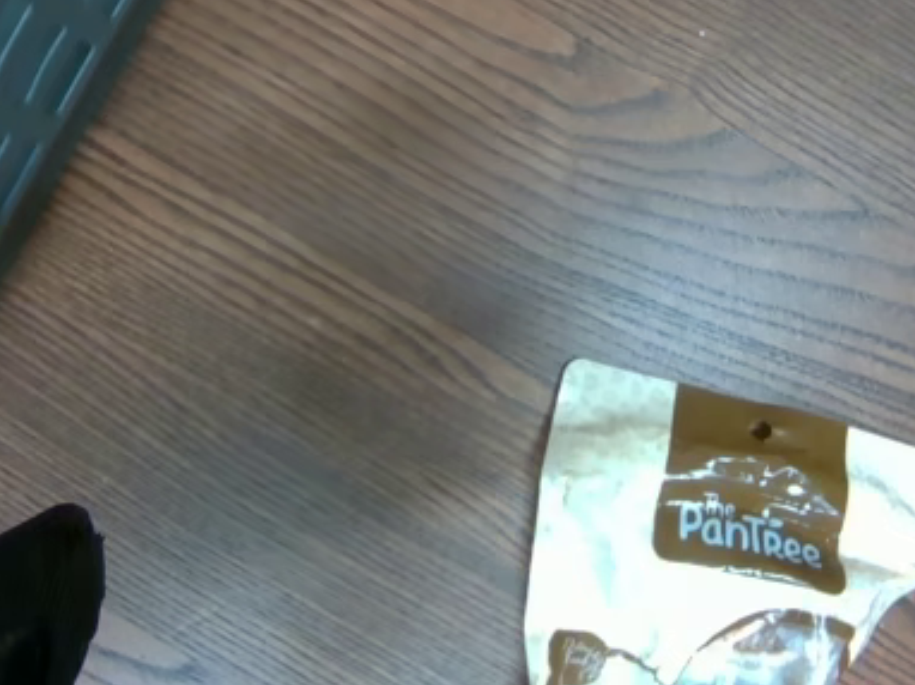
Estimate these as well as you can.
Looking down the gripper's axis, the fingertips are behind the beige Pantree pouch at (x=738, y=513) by 0.144m.
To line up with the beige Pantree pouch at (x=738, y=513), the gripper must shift right.
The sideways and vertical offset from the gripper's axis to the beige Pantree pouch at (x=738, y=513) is 0.088m to the right and 0.130m down.
